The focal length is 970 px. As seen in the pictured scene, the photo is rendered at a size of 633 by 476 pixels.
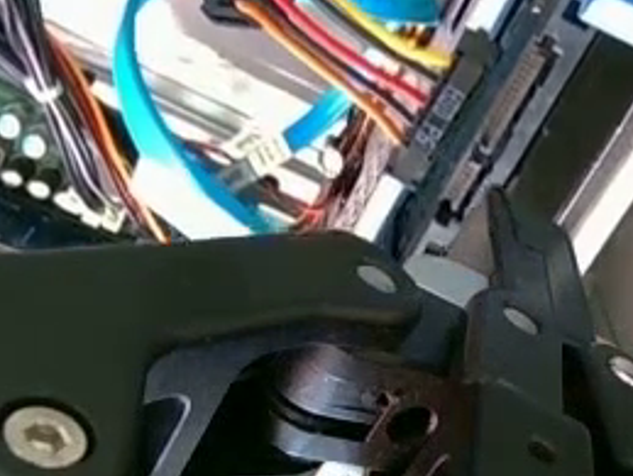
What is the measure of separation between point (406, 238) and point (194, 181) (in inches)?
2.49

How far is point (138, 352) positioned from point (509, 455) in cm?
3.5

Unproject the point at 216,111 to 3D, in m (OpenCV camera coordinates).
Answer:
(-0.033, -0.043, 0.344)

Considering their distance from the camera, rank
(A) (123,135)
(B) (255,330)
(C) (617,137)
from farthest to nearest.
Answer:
(A) (123,135) → (C) (617,137) → (B) (255,330)

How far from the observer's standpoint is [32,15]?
0.857ft

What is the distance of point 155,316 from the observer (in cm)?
9.1

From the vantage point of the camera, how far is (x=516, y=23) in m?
0.181

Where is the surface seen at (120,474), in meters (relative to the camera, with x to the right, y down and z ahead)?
(-0.014, 0.018, 0.073)

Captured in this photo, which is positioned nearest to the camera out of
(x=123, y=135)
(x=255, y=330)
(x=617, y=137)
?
(x=255, y=330)

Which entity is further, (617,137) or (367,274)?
(617,137)

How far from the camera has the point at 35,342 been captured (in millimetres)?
82

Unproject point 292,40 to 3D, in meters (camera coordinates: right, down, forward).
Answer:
(-0.003, -0.031, 0.159)

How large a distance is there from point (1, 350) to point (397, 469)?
4.9 cm

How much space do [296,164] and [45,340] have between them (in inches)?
8.52

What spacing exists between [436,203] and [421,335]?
0.074m

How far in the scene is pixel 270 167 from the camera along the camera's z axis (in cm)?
29.3

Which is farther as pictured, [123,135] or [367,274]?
[123,135]

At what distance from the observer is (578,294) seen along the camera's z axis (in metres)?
0.141

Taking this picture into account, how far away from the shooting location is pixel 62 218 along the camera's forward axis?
1.117 feet

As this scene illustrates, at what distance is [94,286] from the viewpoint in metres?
0.092

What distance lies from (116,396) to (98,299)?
0.013 m

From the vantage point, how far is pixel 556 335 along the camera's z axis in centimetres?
12.8
